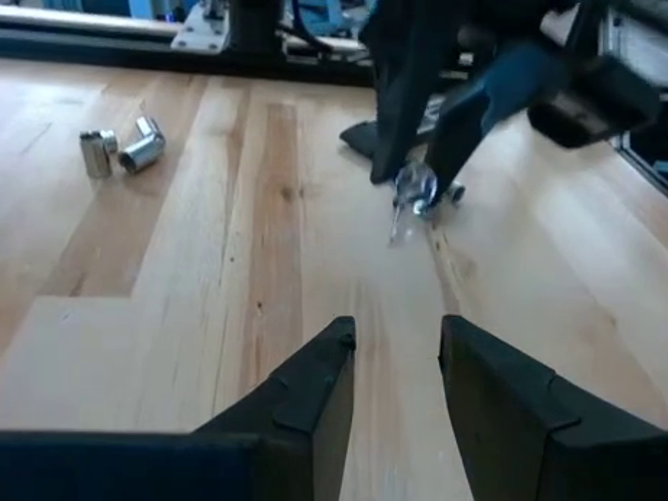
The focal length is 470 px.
Depth comparison between the spot at column 281, row 287 and the spot at column 636, row 222: which is farther? Answer in a sentence. Answer: The spot at column 636, row 222 is deeper.
Kindly provide the distance between the spot at column 457, row 131 and the spot at column 661, row 89. I need it in millimetres. Tell me briefly. Answer: Around 551 millimetres, point to point.
what is distance of the spot at column 661, row 89 to the camera
I need it in millimetres. Tell me briefly. Answer: About 568 millimetres.
i need the depth for the spot at column 236, row 358
I need it in millimetres. Answer in a sentence. Answer: Its depth is about 220 millimetres.
Can you see whether the spot at column 76, row 301 or the spot at column 457, row 131 is farther from the camera? Tell me briefly. Answer: The spot at column 76, row 301.
depth from camera for the spot at column 181, row 115
I need it in millimetres. Tell me briefly. Answer: Close to 413 millimetres.
need distance the spot at column 76, row 301 to the spot at column 181, row 115
I need it in millimetres. Tell me briefly. Answer: Just about 225 millimetres.
